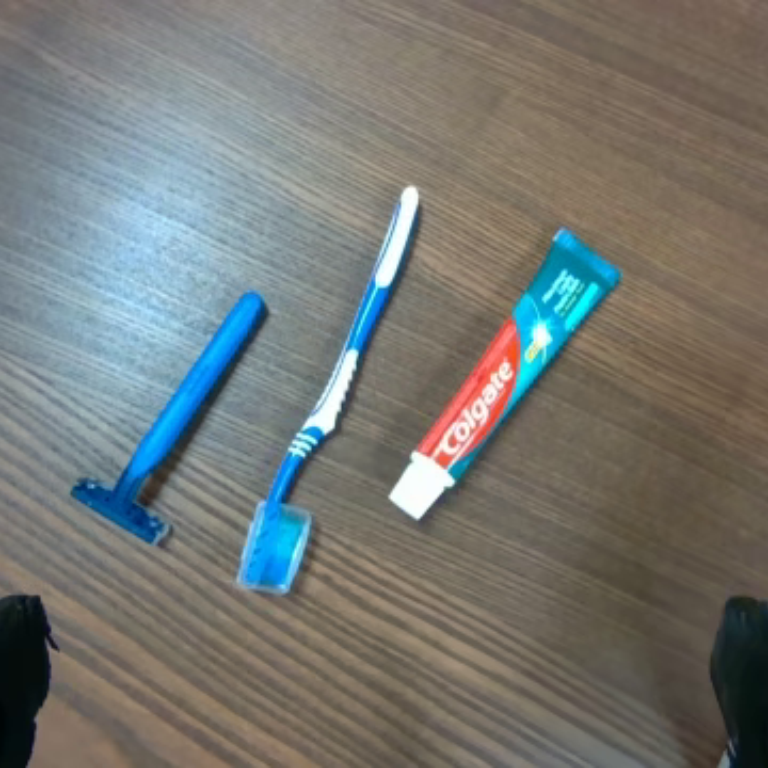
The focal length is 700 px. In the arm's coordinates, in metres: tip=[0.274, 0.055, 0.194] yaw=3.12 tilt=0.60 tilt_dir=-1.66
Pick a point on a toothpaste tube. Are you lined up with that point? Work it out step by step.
Toothpaste tube: at (577, 278)
Where the gripper would land, going straight down: (359, 531)
Gap right in the image: about 0.095 m
Gap up in the image: about 0.112 m
Image right, in the arm's axes = (cos(yaw), sin(yaw)) = (cos(3.12), sin(3.12)) = (-1.000, 0.022)
Image up, in the arm's axes = (-sin(yaw), cos(yaw)) = (-0.022, -1.000)
Move = gap right * image right + gap up * image up = 0.095 * (-1.000, 0.022) + 0.112 * (-0.022, -1.000) = (-0.097, -0.110) m
Goal = tip + move = (0.274, 0.055) + (-0.097, -0.110) = (0.177, -0.055) m
Length of the move = sqrt((-0.097)^2 + (-0.110)^2) = 0.147 m
Lined up (within 0.02 m)? 0.147 >= 0.02, so no
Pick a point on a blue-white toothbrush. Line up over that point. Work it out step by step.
Blue-white toothbrush: at (282, 523)
Where the gripper would land, going straight down: (359, 531)
Gap right in the image: about -0.032 m
Gap up in the image: about 0.004 m
Image right, in the arm's axes = (cos(yaw), sin(yaw)) = (cos(3.12), sin(3.12)) = (-1.000, 0.022)
Image up, in the arm's axes = (-sin(yaw), cos(yaw)) = (-0.022, -1.000)
Move = gap right * image right + gap up * image up = -0.032 * (-1.000, 0.022) + 0.004 * (-0.022, -1.000) = (0.032, -0.005) m
Goal = tip + move = (0.274, 0.055) + (0.032, -0.005) = (0.306, 0.050) m
Length of the move = sqrt(0.032^2 + (-0.005)^2) = 0.032 m
Lined up before the move (within 0.02 m)? 0.032 >= 0.02, so no
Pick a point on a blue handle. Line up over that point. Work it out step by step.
Blue handle: at (240, 323)
Where the gripper would land, going straight down: (359, 531)
Gap right in the image: about -0.053 m
Gap up in the image: about 0.088 m
Image right, in the arm's axes = (cos(yaw), sin(yaw)) = (cos(3.12), sin(3.12)) = (-1.000, 0.022)
Image up, in the arm's axes = (-sin(yaw), cos(yaw)) = (-0.022, -1.000)
Move = gap right * image right + gap up * image up = -0.053 * (-1.000, 0.022) + 0.088 * (-0.022, -1.000) = (0.051, -0.089) m
Goal = tip + move = (0.274, 0.055) + (0.051, -0.089) = (0.325, -0.034) m
Length of the move = sqrt(0.051^2 + (-0.089)^2) = 0.103 m
Lined up before the move (within 0.02 m)? 0.103 >= 0.02, so no
